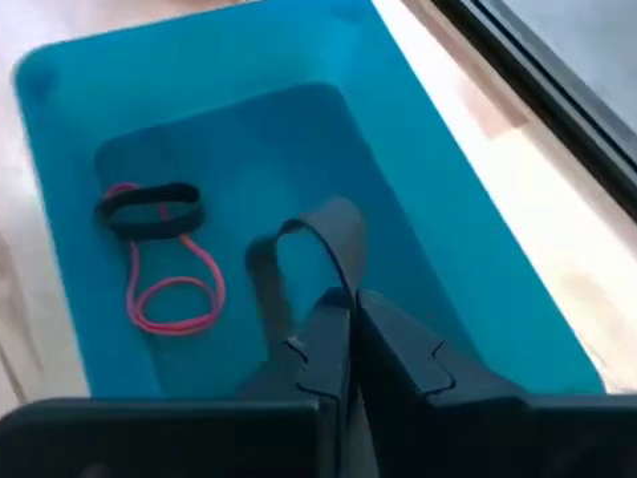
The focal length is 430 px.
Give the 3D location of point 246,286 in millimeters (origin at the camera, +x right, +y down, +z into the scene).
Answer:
(-40, 26, 239)

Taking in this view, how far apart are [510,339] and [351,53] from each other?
0.19 meters

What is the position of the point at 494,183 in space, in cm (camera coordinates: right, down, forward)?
(11.5, -3.6, 28.4)

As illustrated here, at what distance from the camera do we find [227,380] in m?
0.22

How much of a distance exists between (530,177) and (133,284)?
10.08 inches

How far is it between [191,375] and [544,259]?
0.713 ft

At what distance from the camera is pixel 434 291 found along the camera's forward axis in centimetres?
25.0

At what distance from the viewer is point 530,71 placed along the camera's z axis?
303mm

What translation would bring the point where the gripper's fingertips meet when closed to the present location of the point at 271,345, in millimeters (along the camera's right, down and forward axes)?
(-35, 38, 119)

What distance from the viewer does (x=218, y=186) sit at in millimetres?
259

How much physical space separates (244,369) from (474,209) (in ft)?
0.46

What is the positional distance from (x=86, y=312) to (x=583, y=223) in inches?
11.37

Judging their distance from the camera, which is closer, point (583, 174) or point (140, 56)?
point (140, 56)

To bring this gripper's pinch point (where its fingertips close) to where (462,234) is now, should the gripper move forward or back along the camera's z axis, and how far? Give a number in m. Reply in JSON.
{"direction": "forward", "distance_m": 0.116}

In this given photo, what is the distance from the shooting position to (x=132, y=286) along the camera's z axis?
9.03 inches

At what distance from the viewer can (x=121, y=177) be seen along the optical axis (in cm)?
25.4

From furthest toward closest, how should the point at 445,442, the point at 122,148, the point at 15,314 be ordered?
the point at 122,148
the point at 15,314
the point at 445,442

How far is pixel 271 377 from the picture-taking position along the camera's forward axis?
0.06 metres

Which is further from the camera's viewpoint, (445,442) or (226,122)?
(226,122)

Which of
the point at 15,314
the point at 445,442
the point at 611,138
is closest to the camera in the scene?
the point at 445,442

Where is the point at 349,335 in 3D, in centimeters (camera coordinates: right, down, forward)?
(0.6, 1.8, 8.1)

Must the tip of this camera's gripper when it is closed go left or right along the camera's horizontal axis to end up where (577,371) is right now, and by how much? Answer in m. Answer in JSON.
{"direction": "right", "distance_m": 0.100}

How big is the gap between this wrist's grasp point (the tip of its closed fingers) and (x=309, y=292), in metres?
0.13

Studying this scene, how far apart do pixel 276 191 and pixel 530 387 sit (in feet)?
0.56

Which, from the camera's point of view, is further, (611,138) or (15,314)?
(611,138)

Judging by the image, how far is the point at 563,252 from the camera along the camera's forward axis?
27.1 centimetres

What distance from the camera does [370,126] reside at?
275mm
